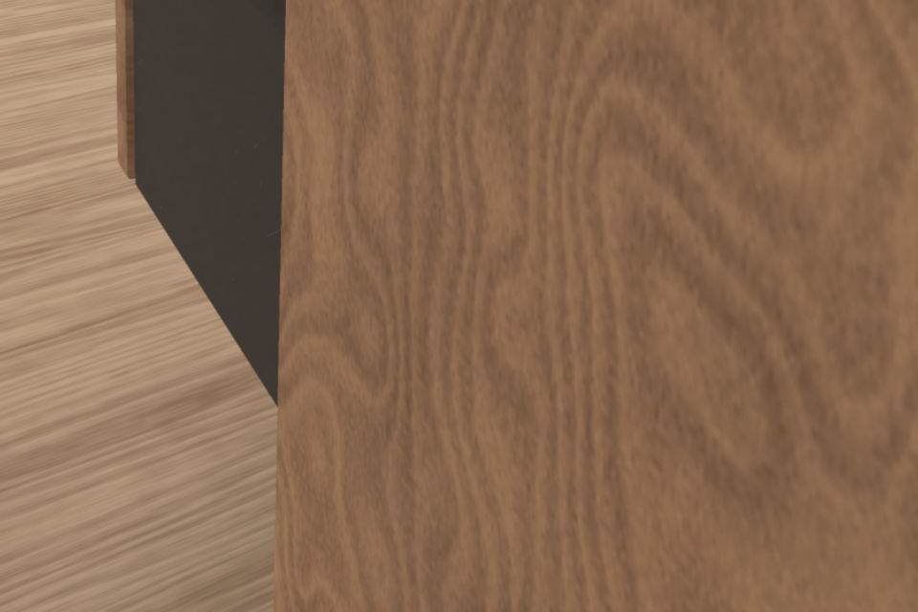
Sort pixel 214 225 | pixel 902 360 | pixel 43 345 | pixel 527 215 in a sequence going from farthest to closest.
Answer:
1. pixel 43 345
2. pixel 214 225
3. pixel 527 215
4. pixel 902 360

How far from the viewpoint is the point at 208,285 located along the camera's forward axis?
422 mm

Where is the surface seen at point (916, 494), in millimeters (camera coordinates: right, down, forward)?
(37, 15, 152)

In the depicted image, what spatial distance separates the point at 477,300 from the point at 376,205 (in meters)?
0.040

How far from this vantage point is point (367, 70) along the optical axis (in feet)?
0.889

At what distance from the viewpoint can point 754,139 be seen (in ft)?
0.559

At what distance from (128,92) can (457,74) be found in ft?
0.842

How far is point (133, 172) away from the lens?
1.601 ft

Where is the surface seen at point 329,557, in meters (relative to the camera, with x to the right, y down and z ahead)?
(-0.022, 0.042, 0.314)

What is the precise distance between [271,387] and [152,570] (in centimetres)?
15.5

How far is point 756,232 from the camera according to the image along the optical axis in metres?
0.172

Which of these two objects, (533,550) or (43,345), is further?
(43,345)

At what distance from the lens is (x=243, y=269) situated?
39.2cm

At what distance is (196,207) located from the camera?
42.7 centimetres

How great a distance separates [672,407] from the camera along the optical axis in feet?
0.626

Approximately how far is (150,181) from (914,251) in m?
0.343

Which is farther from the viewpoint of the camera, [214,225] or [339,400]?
[214,225]

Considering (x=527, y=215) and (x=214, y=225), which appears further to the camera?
(x=214, y=225)

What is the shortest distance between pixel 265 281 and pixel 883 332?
23.4cm

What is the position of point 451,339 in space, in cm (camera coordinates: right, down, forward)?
(-0.1, 0.4, 24.9)

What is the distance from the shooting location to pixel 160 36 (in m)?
0.445

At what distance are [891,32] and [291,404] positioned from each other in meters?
0.193

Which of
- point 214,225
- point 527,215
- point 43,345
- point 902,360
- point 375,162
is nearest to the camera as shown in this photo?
point 902,360
